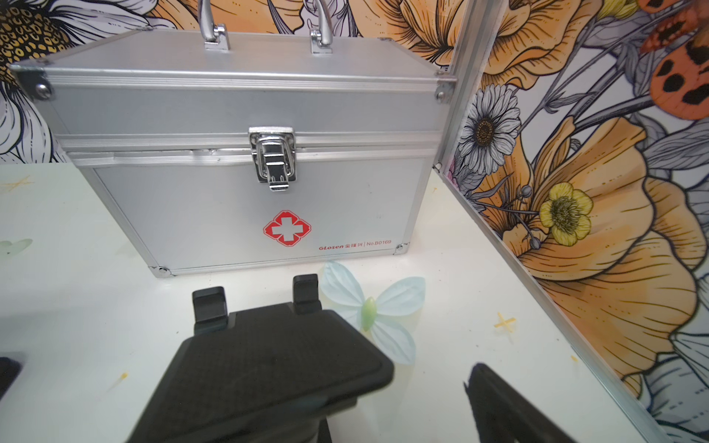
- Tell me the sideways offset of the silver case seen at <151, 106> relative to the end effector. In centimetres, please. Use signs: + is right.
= -11.7
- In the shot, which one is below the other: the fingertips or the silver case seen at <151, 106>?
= the fingertips
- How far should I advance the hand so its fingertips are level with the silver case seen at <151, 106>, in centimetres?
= 9.7
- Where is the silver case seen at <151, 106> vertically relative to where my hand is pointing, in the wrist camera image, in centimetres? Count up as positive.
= 8.4
